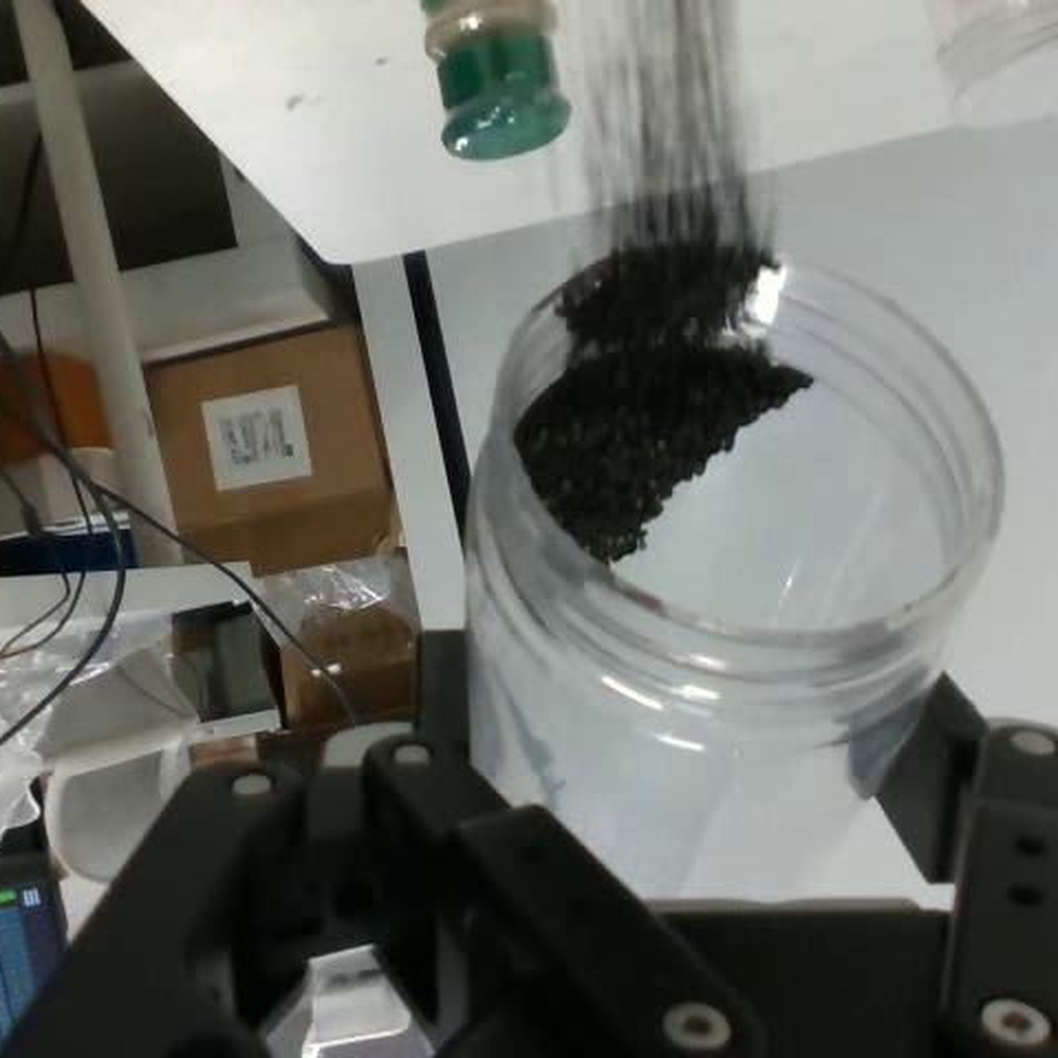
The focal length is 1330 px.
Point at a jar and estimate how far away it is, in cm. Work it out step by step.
Location: (508, 109)
Edge pixels: (440, 83), (554, 65)
Size in the image = √((554 - 440)² + (83 - 65)²) = 115 px
Real size ≈ 3.1 cm
Distance = focal length · real size / size in the image = 1330 · 3.1 / 115 = 35.9 cm
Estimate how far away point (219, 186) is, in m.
1.422
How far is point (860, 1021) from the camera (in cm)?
10.2
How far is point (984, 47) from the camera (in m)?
0.358
